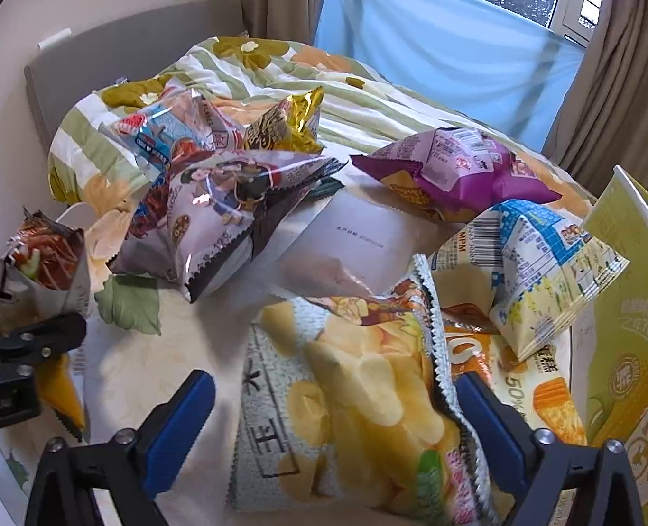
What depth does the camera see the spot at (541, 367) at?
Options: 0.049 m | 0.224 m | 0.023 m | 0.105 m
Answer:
0.105 m
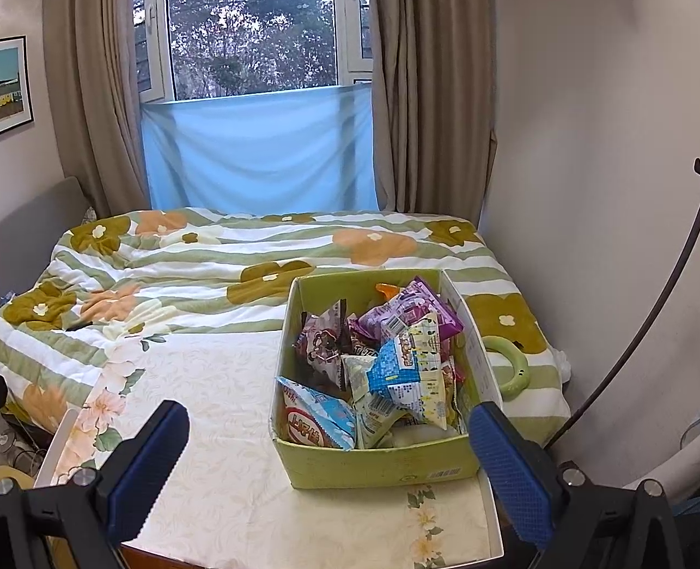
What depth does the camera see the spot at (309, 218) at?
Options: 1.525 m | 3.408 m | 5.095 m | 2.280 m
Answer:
1.525 m
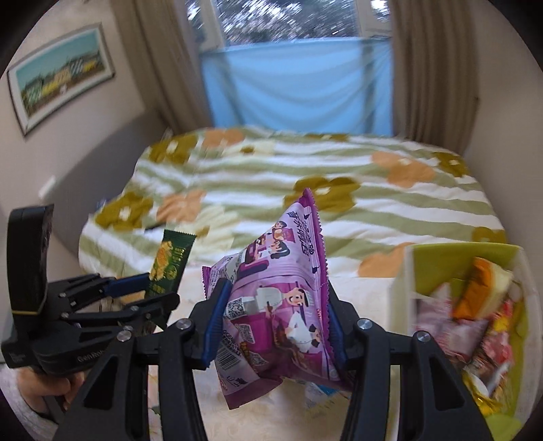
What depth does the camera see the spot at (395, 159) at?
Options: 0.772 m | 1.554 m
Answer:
0.772 m
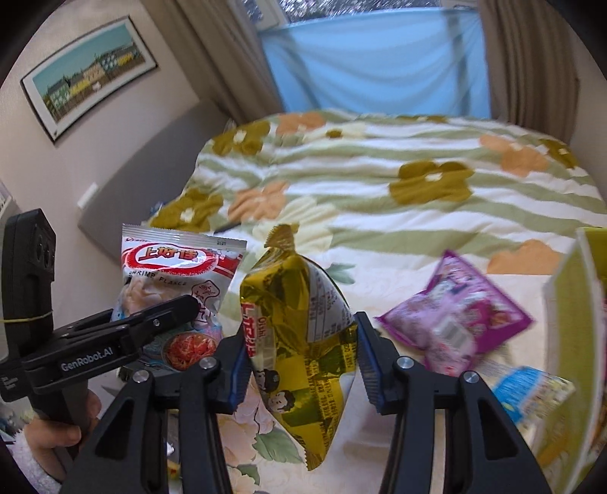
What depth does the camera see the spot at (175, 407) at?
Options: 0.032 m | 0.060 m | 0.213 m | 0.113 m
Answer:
0.060 m
